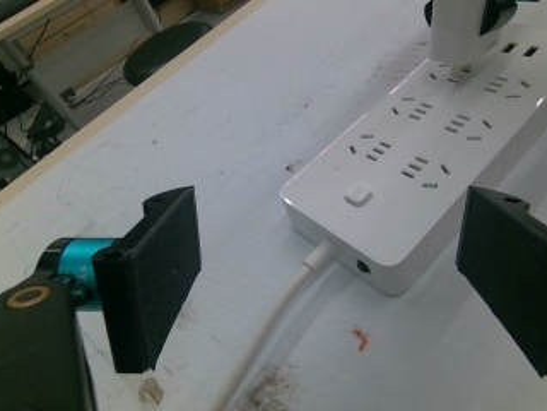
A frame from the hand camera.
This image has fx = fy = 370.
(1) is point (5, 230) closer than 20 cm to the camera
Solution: No
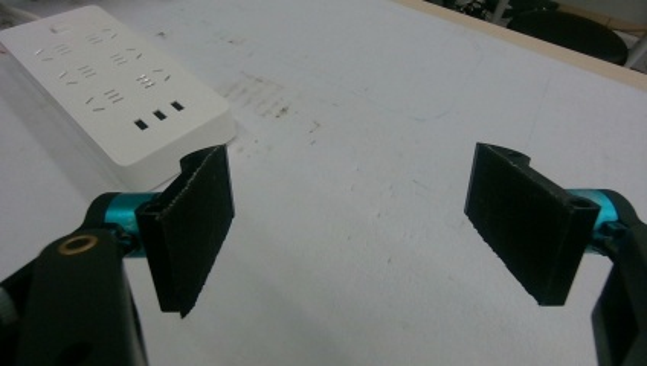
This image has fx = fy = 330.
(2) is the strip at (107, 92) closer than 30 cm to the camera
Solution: Yes
